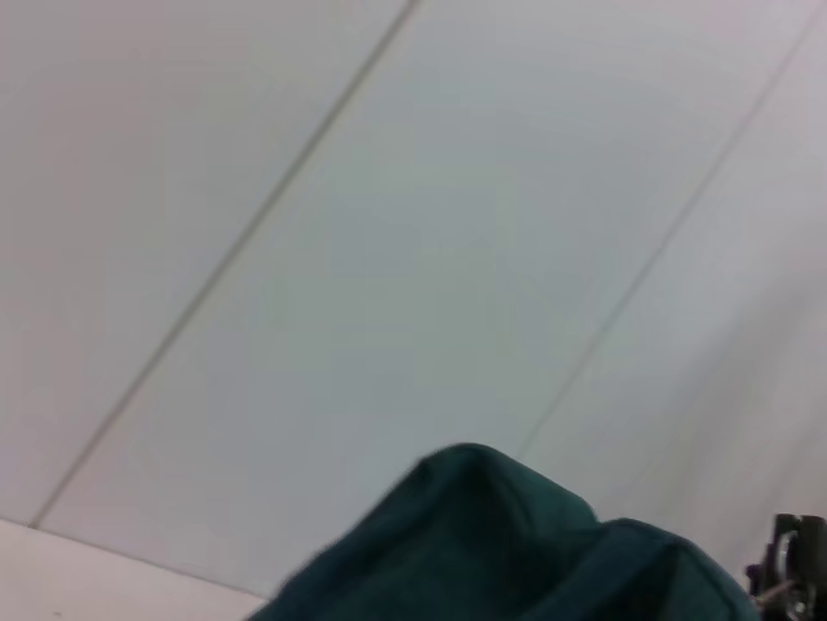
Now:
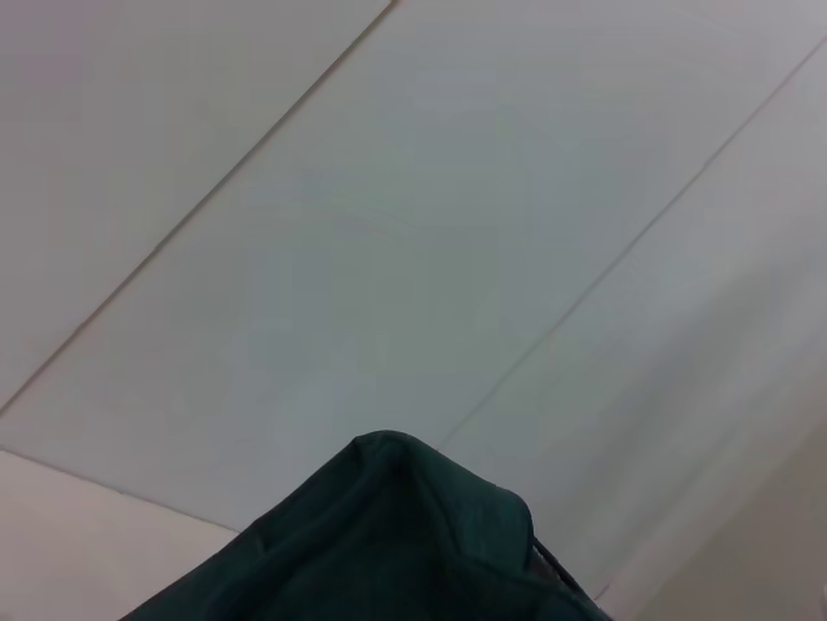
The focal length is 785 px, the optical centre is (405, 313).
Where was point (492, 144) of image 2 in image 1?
[493, 192]
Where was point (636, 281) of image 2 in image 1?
[662, 312]
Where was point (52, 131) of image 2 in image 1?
[85, 227]
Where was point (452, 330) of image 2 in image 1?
[486, 379]
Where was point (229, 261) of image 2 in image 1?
[259, 332]
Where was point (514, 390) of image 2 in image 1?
[560, 435]
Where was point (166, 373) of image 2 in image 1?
[213, 447]
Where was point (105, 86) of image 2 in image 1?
[128, 180]
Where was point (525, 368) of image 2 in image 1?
[566, 411]
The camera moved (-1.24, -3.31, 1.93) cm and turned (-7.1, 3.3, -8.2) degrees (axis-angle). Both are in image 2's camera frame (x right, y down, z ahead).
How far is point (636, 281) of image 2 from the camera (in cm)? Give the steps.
Match in image 1: (662, 312)
Lens distortion: small
Without the rotation = (662, 312) rotated by (7.1, -3.3, 8.2) degrees = (619, 249)
Parallax in y = 249 - 281 = -32 px
Pixels from centre = 249 - 313 = -64 px
Depth = (focal length * move down - pixels from centre * move ahead) / parallax = (785 * (-3.31) - (-64) * 1.93) / (-32) = (-2598.35 - (-123.52)) / (-32) = -2474.83 / (-32) = 77.3 cm
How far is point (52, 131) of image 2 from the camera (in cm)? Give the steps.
Match in image 1: (85, 227)
Lens distortion: small
Without the rotation = (85, 227) rotated by (7.1, -3.3, 8.2) degrees = (46, 72)
Parallax in y = 72 - 131 = -59 px
Pixels from centre = 72 - 313 = -241 px
Depth = (focal length * move down - pixels from centre * move ahead) / parallax = (785 * (-3.31) - (-241) * 1.93) / (-59) = (-2598.35 - (-465.13)) / (-59) = -2133.22 / (-59) = 36.2 cm
